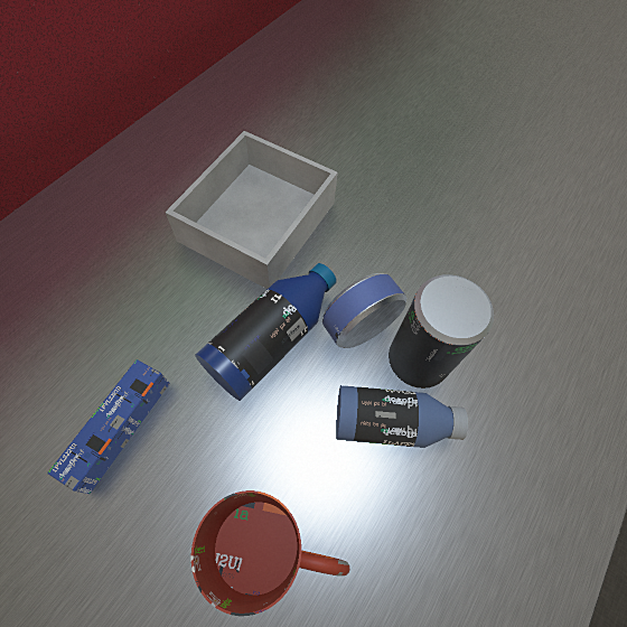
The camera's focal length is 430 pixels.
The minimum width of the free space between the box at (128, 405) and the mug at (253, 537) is 0.118 m.
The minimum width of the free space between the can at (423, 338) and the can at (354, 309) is 0.012 m.
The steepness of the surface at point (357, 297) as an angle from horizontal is 19°.
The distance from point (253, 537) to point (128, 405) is 0.163 m.
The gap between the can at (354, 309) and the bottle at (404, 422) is 0.040 m.
